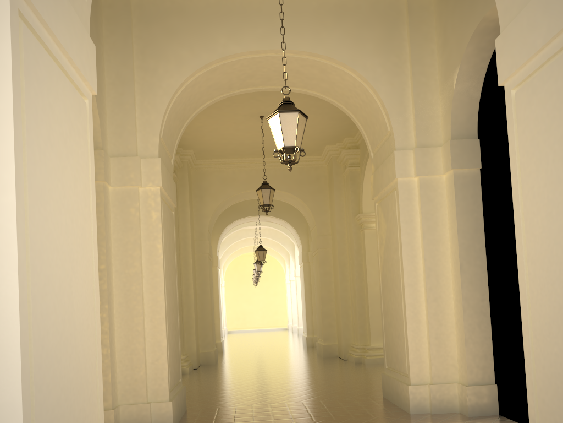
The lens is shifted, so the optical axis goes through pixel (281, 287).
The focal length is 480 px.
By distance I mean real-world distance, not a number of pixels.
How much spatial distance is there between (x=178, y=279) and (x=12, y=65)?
11.5 m

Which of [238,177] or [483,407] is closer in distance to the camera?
[483,407]

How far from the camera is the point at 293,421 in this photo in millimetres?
7137

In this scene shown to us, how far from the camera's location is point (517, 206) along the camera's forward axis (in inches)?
165

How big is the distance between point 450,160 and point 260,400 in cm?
522

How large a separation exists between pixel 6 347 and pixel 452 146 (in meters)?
6.40

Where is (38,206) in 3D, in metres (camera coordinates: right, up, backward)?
(-1.46, 0.49, -2.89)

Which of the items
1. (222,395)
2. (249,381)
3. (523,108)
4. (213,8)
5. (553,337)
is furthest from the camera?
(249,381)

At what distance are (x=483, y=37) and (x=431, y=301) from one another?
362cm

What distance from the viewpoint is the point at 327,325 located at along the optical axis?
51.8 feet

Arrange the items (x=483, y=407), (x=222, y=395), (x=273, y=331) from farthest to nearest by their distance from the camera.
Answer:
(x=273, y=331)
(x=222, y=395)
(x=483, y=407)

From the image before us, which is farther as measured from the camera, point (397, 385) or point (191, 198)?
point (191, 198)

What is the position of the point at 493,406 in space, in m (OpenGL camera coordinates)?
(3.03, -1.68, -6.87)

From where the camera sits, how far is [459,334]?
7.11 meters

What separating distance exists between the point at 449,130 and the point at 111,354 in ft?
19.1

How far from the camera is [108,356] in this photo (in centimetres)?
659

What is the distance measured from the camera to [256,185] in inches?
623

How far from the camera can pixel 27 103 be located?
110 inches

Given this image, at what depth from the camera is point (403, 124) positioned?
743 centimetres

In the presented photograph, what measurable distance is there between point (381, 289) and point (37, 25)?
22.1 ft

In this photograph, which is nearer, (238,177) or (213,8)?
(213,8)

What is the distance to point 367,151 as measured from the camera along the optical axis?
42.6ft

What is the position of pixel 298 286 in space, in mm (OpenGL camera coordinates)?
(1056, 108, -29372)
